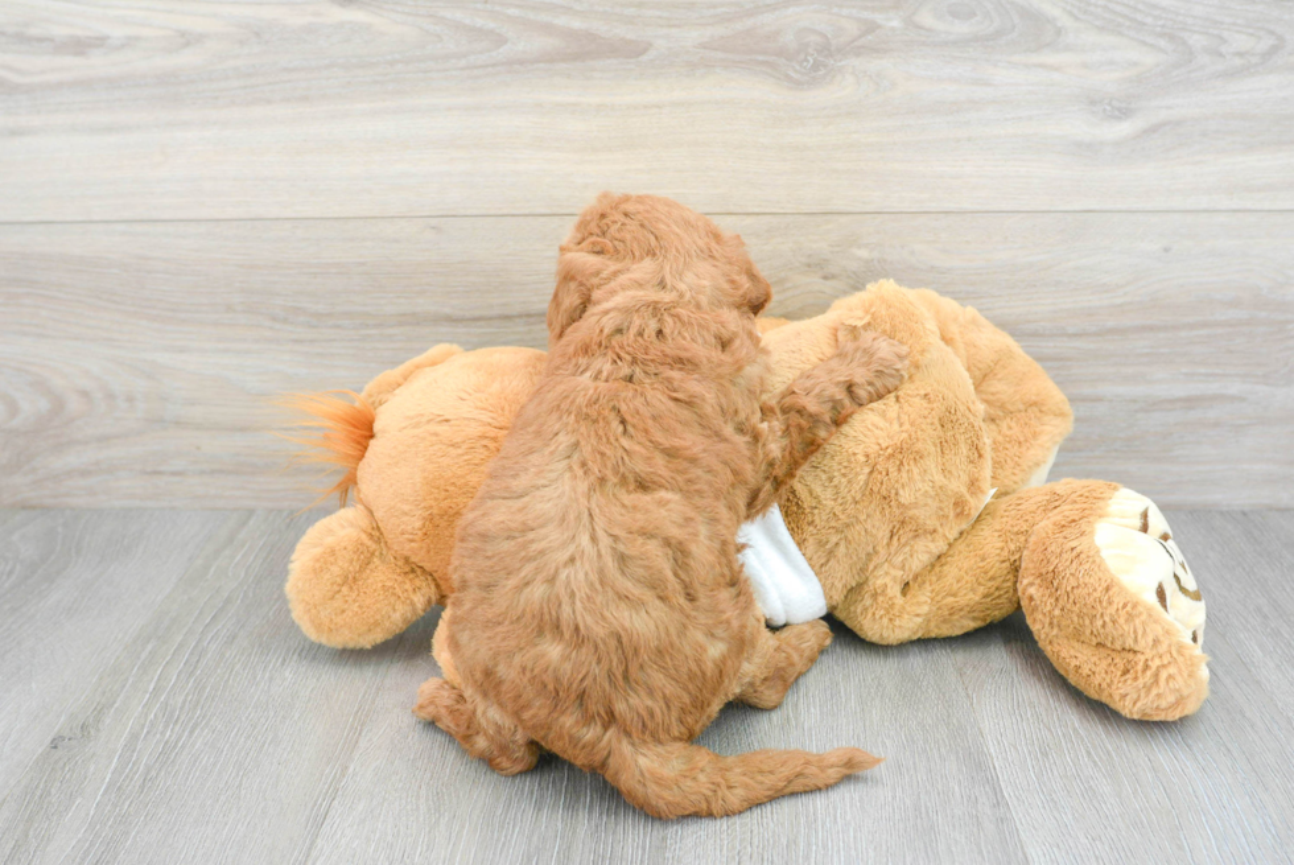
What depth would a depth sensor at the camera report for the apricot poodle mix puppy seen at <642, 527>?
Around 611 mm
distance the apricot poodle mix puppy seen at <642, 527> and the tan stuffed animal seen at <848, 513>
Around 153 mm
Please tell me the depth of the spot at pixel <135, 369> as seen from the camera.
Around 905 mm
